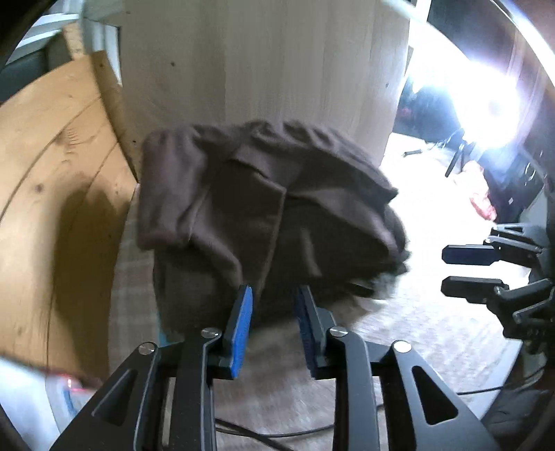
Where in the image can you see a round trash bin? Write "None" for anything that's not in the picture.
None

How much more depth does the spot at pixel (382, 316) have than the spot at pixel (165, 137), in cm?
approximately 5.7 centimeters

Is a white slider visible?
nope

